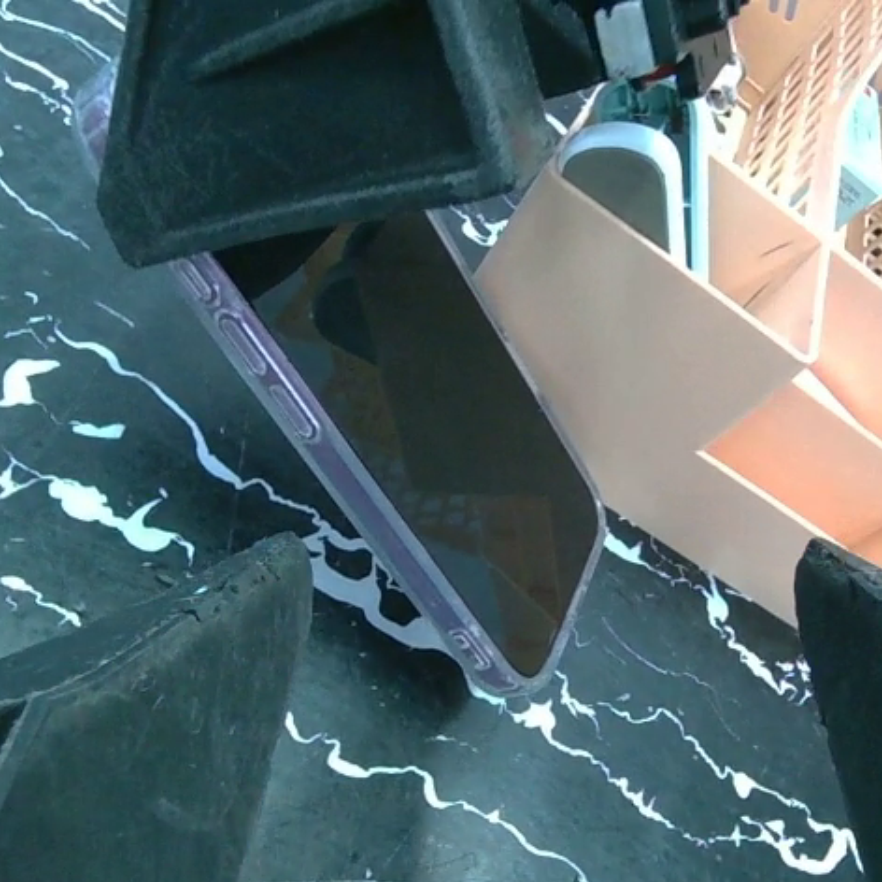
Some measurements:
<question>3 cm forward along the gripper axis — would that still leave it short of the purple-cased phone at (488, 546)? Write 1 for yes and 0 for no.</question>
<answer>0</answer>
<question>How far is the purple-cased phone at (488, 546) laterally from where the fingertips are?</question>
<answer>Left by 1.5 cm</answer>
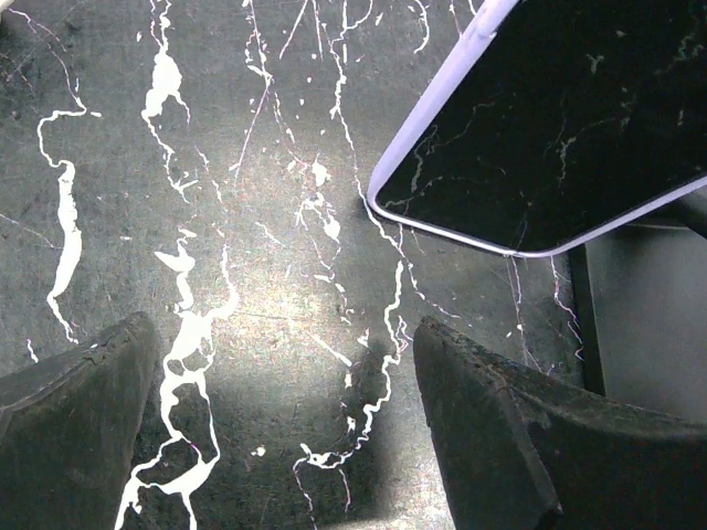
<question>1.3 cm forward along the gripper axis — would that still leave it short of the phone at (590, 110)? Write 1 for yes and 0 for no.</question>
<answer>1</answer>
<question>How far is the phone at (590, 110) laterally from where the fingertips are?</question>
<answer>Right by 7.7 cm</answer>
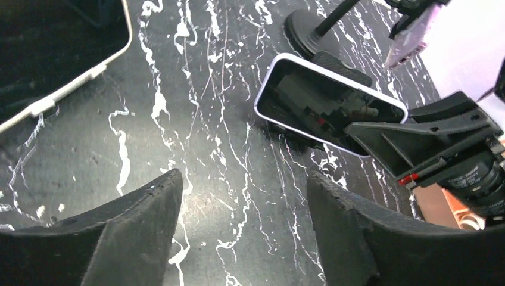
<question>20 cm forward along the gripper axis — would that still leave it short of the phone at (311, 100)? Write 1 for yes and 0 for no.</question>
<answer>0</answer>
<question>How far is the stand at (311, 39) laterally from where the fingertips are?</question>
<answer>Right by 10.3 cm</answer>
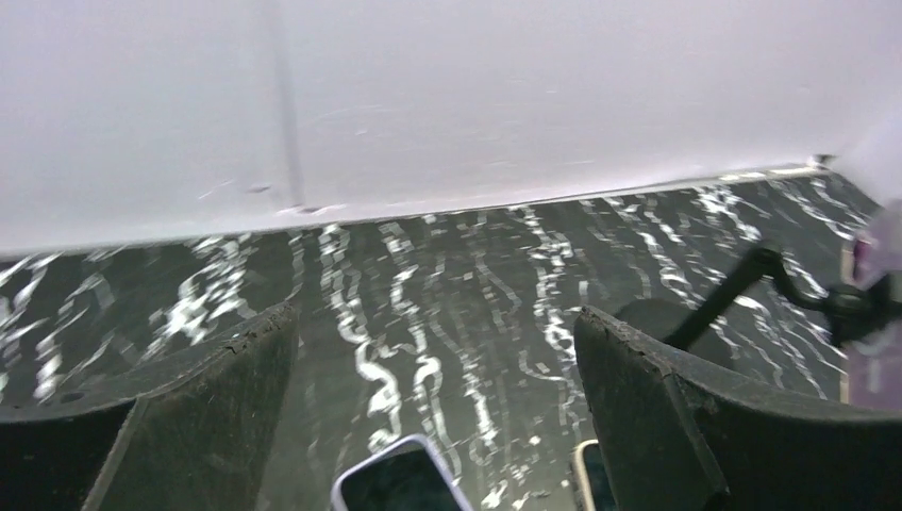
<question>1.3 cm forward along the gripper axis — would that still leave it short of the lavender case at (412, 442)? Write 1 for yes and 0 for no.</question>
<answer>1</answer>
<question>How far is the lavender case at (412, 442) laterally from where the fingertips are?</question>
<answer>Left by 2.0 cm</answer>
